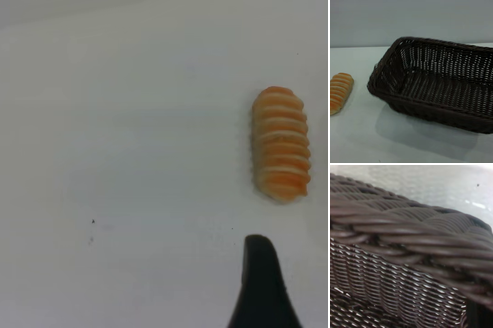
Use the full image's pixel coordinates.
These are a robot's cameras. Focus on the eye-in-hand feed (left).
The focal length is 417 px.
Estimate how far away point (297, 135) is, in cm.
48.0
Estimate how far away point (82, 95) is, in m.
0.538
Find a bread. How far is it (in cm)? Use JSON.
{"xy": [280, 151], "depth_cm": 46.6}
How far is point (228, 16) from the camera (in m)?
0.611
